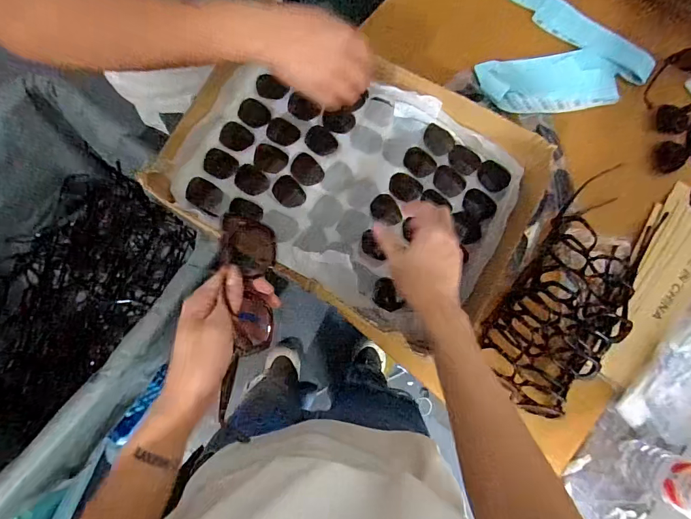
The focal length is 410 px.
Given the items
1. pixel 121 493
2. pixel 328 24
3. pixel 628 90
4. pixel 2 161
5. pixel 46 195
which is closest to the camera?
pixel 121 493

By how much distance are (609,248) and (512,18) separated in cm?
40.5

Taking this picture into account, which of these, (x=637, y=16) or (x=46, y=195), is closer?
(x=637, y=16)

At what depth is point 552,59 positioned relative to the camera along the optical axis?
26.48 inches

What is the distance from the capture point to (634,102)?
65.7 centimetres

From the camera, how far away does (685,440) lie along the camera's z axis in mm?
594

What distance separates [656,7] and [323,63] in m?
0.579

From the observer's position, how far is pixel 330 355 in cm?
133.0

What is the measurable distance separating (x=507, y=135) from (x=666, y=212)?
295mm

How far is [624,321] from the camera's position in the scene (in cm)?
56.3

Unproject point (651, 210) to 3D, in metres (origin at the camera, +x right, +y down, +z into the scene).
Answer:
(0.475, -0.076, 0.637)

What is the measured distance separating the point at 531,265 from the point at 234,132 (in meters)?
0.475

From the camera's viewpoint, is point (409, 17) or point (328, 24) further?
point (409, 17)

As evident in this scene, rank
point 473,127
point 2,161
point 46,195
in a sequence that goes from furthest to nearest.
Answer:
point 46,195 → point 2,161 → point 473,127

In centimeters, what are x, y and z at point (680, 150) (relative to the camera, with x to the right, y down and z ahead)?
(52.7, -17.2, 64.5)

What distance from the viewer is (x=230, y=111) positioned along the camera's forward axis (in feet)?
1.978

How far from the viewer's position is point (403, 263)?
44.4cm

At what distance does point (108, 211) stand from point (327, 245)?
24.41 inches

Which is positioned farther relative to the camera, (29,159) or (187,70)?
(29,159)

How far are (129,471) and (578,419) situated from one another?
0.587 meters

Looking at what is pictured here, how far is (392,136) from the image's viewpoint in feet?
2.060

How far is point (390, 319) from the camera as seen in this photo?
57.2cm

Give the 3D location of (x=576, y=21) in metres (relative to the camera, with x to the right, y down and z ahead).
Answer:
(0.381, -0.393, 0.677)
